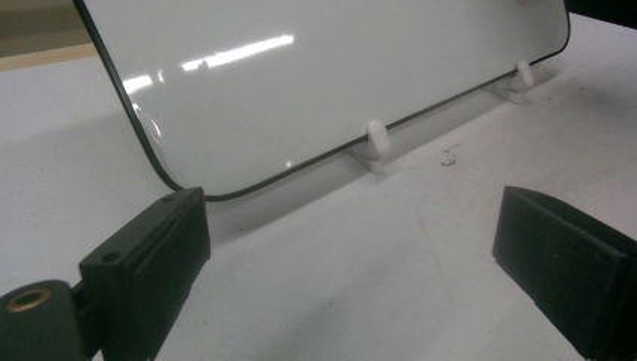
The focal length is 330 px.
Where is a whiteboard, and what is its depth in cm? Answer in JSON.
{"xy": [256, 81], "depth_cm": 17.1}
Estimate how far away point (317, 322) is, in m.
0.152
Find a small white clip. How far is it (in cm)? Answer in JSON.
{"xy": [370, 152], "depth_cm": 21.0}
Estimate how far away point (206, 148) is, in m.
0.161
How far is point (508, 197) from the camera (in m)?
0.089
